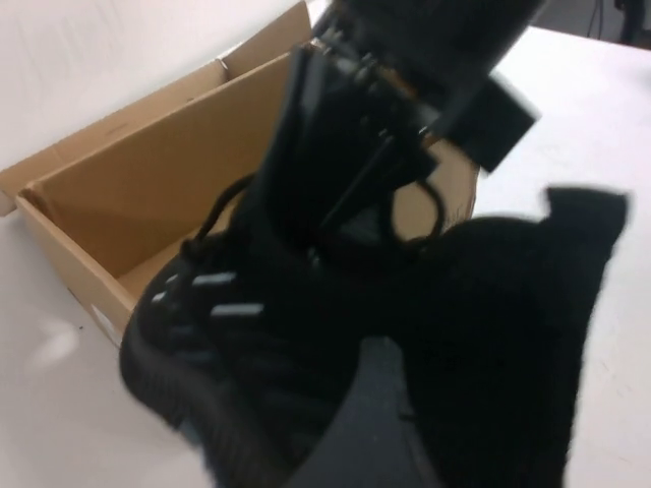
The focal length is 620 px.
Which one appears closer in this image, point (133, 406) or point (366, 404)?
point (366, 404)

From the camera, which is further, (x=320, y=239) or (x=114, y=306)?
(x=114, y=306)

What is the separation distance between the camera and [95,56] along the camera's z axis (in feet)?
2.400

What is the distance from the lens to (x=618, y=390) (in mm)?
441

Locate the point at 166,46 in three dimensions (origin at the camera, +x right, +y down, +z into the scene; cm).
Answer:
(-20.0, -27.3, 80.1)

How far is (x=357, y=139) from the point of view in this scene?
0.647 ft

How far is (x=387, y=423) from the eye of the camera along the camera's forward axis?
3.06 inches

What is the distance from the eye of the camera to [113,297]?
1.317 ft

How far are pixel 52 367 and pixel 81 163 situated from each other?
0.171 m

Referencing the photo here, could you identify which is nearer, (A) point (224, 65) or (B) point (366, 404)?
(B) point (366, 404)

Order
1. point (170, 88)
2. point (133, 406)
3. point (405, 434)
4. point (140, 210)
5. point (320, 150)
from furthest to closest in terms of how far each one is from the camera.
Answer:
1. point (170, 88)
2. point (140, 210)
3. point (133, 406)
4. point (320, 150)
5. point (405, 434)

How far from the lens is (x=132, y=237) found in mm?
571

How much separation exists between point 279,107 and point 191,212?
0.137 m

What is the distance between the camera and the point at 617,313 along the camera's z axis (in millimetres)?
490

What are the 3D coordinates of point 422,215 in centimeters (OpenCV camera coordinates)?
(8.2, -3.5, 50.5)

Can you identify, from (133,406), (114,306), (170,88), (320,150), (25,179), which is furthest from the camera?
(170,88)

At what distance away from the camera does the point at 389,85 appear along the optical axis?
0.191 m

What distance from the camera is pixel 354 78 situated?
190mm

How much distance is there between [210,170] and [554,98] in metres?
0.409

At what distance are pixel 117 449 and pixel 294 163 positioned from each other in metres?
0.336

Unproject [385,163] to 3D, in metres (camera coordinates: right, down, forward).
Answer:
(0.020, -0.031, 0.200)

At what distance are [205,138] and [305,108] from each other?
397 mm

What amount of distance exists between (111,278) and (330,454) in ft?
1.187
